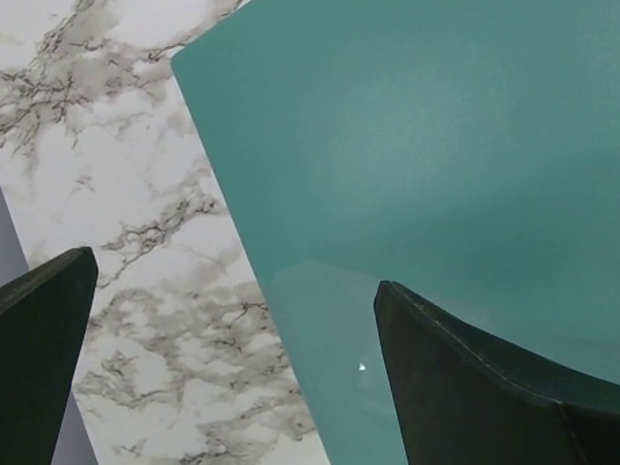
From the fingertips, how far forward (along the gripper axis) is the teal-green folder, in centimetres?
12.9 centimetres forward.
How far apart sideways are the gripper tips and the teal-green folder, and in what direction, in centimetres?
It's 10.1 centimetres to the right.
